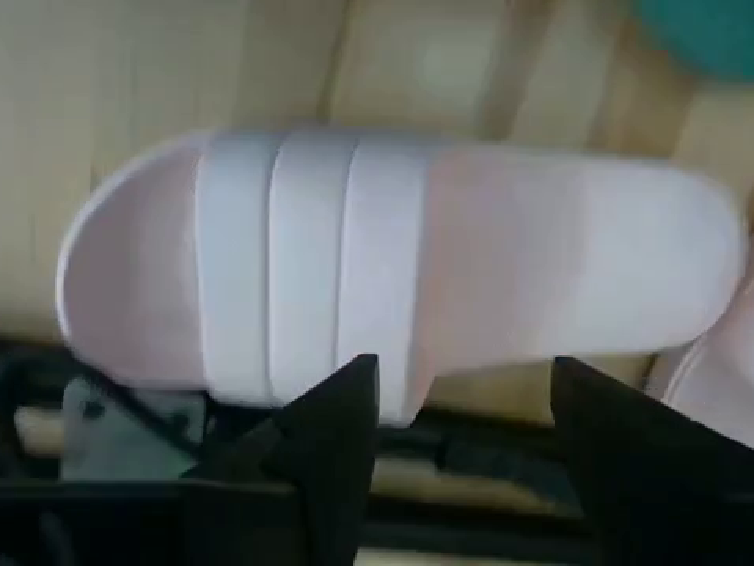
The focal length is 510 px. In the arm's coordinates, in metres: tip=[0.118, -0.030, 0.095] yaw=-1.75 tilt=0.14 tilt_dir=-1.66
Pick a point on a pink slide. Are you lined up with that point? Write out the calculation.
Pink slide: at (402, 258)
Where the gripper would land: (433, 300)
Error right in the picture: about -0.009 m
Error up in the picture: about 0.014 m
Picture right, in the arm's axes = (cos(yaw), sin(yaw)) = (cos(-1.75), sin(-1.75)) = (-0.178, -0.984)
Picture up, in the arm's axes = (-sin(yaw), cos(yaw)) = (0.984, -0.178)
Move = error right * picture right + error up * picture up = -0.009 * (-0.178, -0.984) + 0.014 * (0.984, -0.178) = (0.015, 0.006) m
Goal = tip + move = (0.118, -0.030) + (0.015, 0.006) = (0.133, -0.024) m
Length of the move = sqrt(0.015^2 + 0.006^2) = 0.016 m
Lined up (within 0.02 m)? 0.016 < 0.02, so yes
